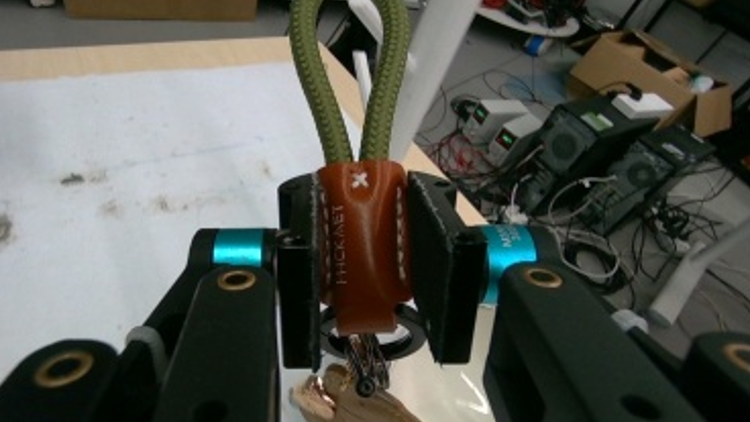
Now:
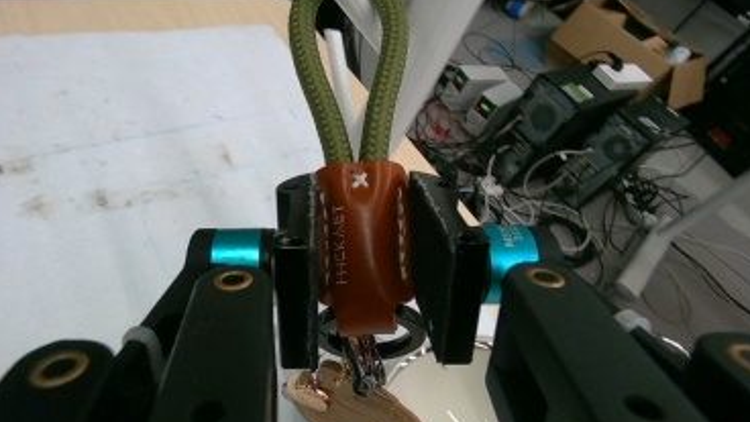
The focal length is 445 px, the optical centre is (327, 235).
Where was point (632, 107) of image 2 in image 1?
[654, 134]
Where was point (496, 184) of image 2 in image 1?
[520, 212]
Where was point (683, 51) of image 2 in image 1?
[706, 81]
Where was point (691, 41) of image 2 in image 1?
[714, 71]
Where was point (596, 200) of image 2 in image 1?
[624, 228]
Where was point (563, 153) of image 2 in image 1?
[586, 181]
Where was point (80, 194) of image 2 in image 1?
[146, 199]
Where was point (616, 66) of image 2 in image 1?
[635, 95]
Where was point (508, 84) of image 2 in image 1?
[529, 116]
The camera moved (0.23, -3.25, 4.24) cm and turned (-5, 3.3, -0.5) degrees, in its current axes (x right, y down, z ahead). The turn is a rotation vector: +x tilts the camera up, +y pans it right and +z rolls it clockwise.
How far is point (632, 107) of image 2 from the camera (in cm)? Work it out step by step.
In image 1: (654, 134)
Lens distortion: small
With the camera's turn undone = (654, 134) rotated by (5, -3.3, 0.5) degrees = (624, 100)
Parallax in x = 624 - 632 = -8 px, too small to triangulate
Depth by eye ≈ 138.6 cm
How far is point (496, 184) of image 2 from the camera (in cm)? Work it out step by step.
In image 1: (520, 212)
Lens distortion: small
With the camera's turn undone = (520, 212) rotated by (5, -3.3, 0.5) degrees = (492, 175)
Parallax in y = 175 - 184 = -9 px, too small to triangulate
Depth by eye ≈ 150.1 cm
